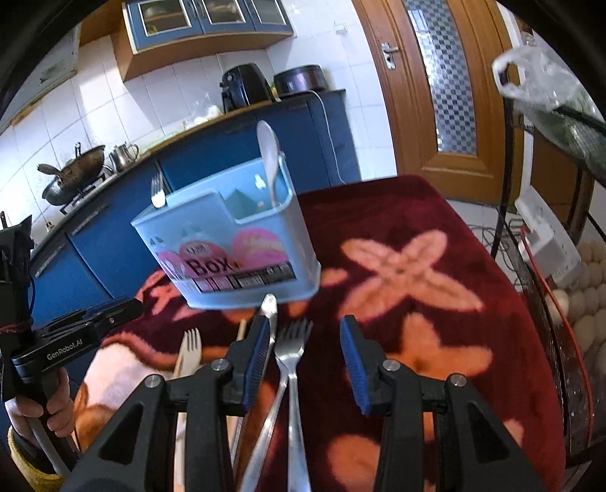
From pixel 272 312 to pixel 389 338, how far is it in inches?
4.40

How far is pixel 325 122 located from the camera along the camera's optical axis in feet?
3.846

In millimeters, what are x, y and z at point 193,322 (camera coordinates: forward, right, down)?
(261, -138, 74)

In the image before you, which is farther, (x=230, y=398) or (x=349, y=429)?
(x=349, y=429)

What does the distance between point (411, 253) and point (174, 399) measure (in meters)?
0.261

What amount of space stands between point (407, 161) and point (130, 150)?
5.149ft

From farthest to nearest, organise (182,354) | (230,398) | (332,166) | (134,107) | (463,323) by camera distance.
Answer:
(332,166) > (134,107) > (182,354) > (463,323) > (230,398)

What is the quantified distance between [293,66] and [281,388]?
73.27 inches

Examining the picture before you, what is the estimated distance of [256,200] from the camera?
0.797 feet

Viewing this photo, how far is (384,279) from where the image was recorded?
0.234m

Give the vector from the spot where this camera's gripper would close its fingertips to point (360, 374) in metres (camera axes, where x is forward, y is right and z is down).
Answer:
(-0.052, 0.020, 0.005)

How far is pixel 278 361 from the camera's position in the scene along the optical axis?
18.4 centimetres

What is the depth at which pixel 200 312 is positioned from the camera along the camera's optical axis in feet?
0.906

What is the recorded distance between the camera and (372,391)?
68mm

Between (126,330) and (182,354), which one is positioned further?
(126,330)

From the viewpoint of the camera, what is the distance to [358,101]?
1211 millimetres

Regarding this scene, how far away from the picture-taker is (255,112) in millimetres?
818

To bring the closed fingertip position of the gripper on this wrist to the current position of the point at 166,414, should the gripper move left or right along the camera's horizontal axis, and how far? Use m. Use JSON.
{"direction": "left", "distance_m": 0.049}

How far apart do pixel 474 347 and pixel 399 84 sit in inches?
56.35

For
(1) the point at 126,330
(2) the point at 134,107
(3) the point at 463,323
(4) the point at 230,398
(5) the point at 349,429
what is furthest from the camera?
(2) the point at 134,107

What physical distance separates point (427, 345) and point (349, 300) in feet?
0.300

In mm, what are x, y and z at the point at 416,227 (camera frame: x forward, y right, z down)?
(283, 152, -47)

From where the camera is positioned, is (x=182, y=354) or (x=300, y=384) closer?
(x=300, y=384)

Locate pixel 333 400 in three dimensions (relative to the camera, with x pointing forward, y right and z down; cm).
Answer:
(14.5, 2.2, 9.9)

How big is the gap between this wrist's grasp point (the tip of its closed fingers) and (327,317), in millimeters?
90

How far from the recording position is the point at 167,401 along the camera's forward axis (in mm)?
61

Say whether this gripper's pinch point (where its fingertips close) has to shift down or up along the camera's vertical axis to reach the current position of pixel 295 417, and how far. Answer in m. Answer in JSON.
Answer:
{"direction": "down", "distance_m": 0.073}
